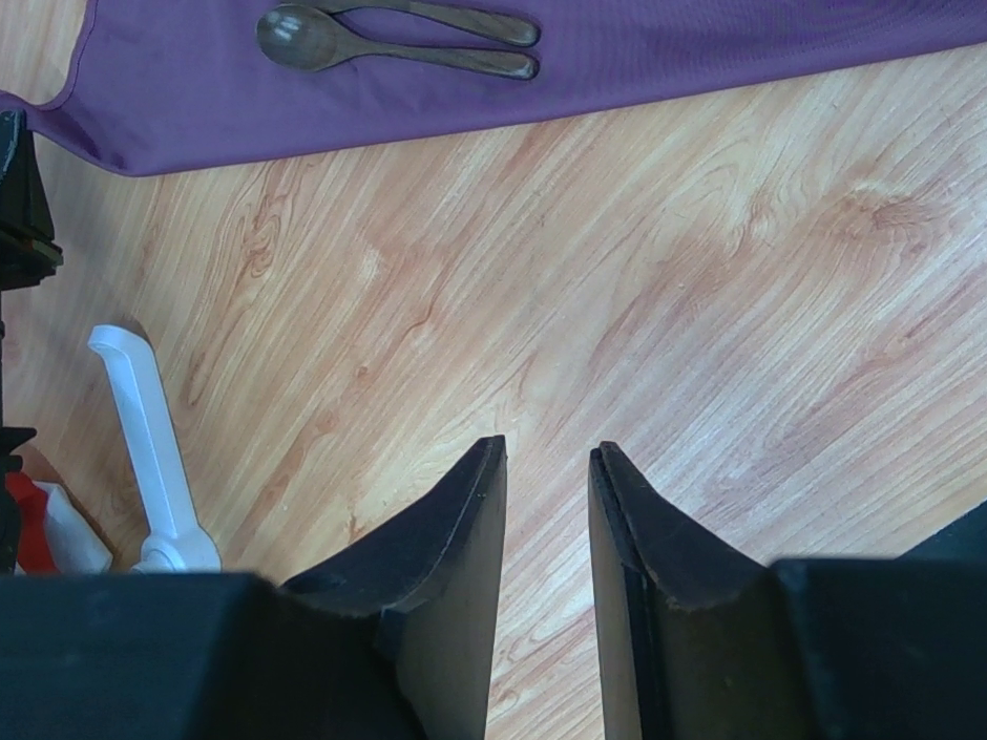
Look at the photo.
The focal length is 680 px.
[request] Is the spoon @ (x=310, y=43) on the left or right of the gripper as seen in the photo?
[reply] left
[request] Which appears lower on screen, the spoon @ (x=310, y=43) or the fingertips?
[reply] the fingertips
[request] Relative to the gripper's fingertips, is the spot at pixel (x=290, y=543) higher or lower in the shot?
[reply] lower
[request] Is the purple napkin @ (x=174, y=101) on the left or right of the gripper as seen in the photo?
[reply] left
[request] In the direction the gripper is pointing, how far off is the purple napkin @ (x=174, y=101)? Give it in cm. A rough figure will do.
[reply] 31 centimetres
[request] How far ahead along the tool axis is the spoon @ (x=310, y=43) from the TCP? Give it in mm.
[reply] 268 millimetres
